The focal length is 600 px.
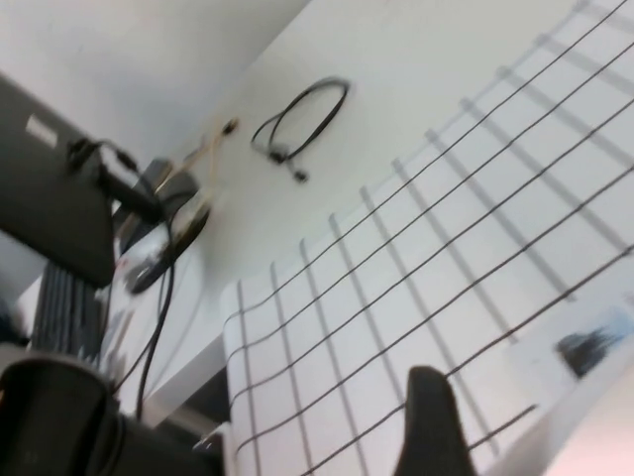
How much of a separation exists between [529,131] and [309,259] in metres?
0.207

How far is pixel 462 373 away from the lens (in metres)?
0.348

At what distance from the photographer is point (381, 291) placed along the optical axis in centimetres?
44.4

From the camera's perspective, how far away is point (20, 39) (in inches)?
35.24

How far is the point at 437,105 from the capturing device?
52.5cm

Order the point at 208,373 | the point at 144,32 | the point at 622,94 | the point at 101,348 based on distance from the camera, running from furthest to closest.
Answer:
the point at 144,32 > the point at 101,348 > the point at 208,373 > the point at 622,94

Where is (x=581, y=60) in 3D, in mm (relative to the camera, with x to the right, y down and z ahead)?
(190, -136, 434)

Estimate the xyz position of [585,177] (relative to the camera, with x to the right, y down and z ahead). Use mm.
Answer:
(167, -46, 374)

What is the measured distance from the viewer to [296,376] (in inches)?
17.80

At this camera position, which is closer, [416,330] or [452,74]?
[416,330]

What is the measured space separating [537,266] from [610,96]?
0.131 metres

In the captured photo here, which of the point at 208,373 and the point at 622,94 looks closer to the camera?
the point at 622,94

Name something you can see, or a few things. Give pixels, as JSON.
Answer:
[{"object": "looped black cable", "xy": [302, 119]}]

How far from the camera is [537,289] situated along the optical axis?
0.348 metres

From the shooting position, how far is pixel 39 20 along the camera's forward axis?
0.887 meters

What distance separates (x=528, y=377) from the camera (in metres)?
0.316

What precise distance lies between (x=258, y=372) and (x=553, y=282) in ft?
0.806

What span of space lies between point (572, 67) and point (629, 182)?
128 millimetres
